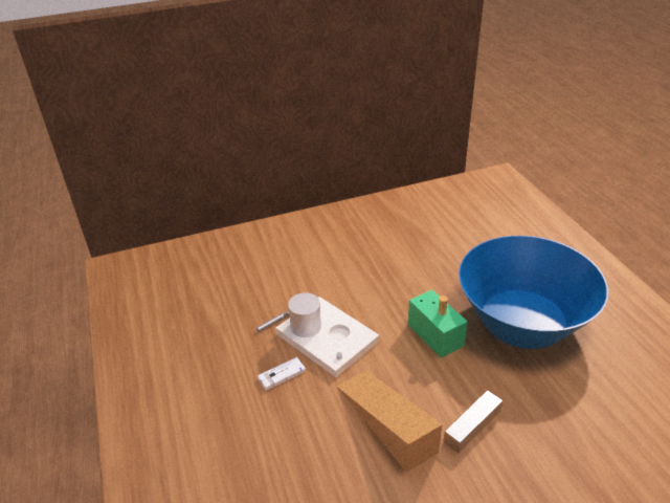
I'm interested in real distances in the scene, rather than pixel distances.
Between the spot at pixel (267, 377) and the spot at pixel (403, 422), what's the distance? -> About 18 centimetres
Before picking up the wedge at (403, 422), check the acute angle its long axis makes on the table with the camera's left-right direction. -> About 58°
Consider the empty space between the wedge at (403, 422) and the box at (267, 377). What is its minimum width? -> About 4 centimetres
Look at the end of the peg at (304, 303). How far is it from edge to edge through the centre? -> About 4 centimetres
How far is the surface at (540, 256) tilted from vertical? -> About 27°
